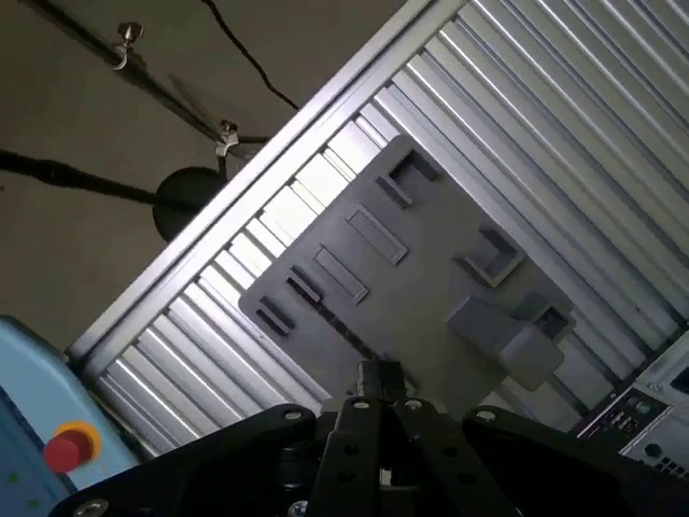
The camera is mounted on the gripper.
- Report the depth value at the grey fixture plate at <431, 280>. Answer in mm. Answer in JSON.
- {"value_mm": 367}
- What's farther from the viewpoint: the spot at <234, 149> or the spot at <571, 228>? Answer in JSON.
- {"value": "spot at <234, 149>"}
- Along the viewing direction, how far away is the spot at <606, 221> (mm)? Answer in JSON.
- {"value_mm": 371}
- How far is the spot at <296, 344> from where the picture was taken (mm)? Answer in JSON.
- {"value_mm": 369}
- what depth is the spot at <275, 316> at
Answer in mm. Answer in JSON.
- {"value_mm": 346}
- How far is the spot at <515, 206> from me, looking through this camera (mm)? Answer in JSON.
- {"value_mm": 370}
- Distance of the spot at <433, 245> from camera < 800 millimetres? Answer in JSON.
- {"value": true}
